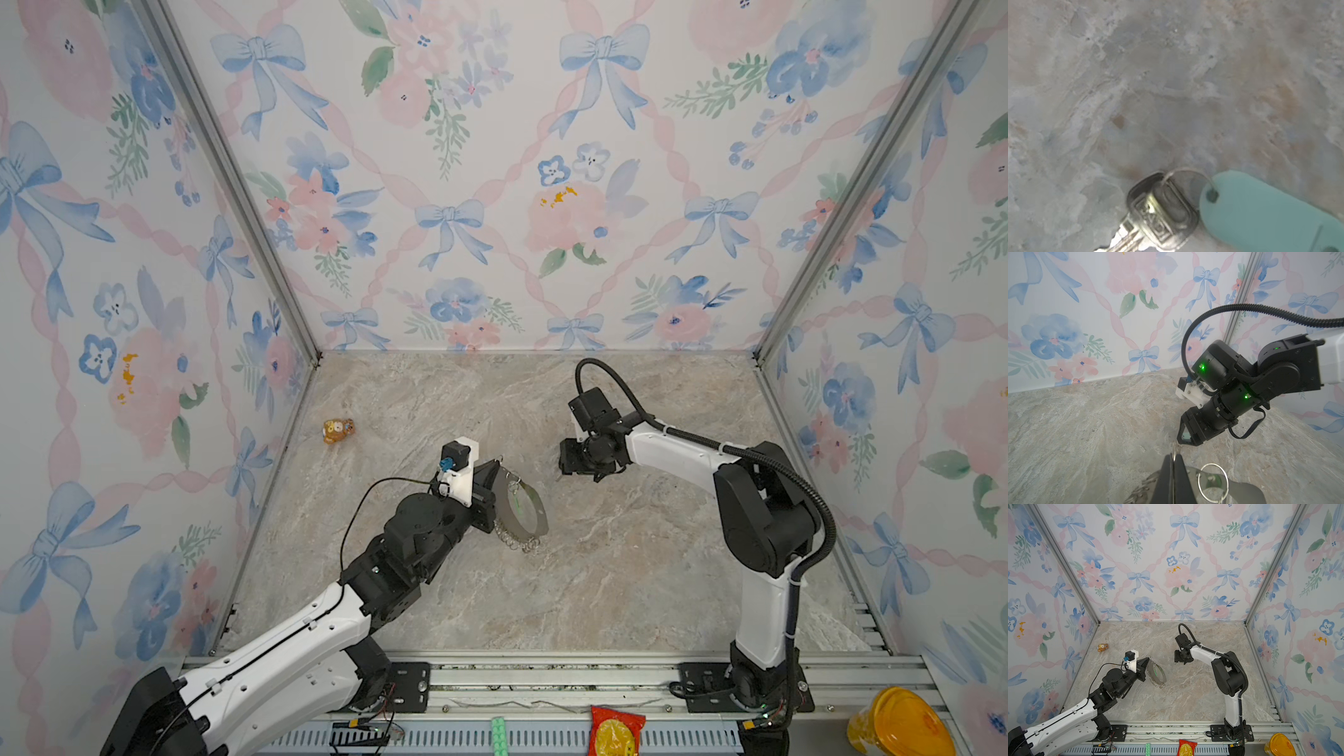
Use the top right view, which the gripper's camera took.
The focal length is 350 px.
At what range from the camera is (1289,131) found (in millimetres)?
116

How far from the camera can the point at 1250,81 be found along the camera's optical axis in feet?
0.378

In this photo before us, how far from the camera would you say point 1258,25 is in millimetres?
112

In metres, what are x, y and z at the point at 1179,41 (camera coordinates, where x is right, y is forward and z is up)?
(0.001, 0.117, 0.028)

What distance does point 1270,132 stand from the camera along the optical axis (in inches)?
4.59

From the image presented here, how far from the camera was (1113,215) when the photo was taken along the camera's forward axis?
0.431 ft

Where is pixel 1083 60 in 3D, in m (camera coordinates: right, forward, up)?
(-0.035, 0.124, 0.023)

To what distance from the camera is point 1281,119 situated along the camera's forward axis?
0.378ft

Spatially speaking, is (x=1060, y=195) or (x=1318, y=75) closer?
(x=1318, y=75)

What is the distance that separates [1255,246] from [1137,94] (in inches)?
2.50

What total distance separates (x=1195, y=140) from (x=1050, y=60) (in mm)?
61

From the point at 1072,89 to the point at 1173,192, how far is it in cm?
5.1

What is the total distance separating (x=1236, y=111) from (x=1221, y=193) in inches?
1.06

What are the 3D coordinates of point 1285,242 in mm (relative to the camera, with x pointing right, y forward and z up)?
(36, 121, -36)

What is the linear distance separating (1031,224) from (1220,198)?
75 millimetres

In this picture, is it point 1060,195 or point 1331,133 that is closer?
point 1331,133

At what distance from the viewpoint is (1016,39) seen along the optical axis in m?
0.128

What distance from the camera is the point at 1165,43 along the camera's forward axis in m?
0.118

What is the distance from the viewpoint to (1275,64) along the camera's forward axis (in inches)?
4.44

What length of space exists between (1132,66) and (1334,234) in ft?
0.279
